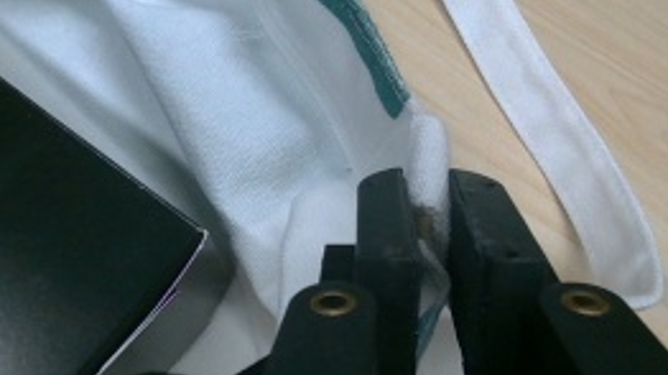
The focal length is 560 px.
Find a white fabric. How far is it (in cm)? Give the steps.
Location: (551, 123)
Endpoints: (499, 100), (555, 70)
Apparent size = √((555 − 499)² + (100 − 70)²) = 64 px
Real size ≈ 2.6 cm
Distance from the camera = focal length × real size ÷ apparent size = 560 × 2.6 ÷ 64 = 22.8 cm
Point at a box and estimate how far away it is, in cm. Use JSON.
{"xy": [44, 276], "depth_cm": 11.1}
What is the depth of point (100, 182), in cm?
11.9
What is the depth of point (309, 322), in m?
0.064
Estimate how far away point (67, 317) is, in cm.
10.9
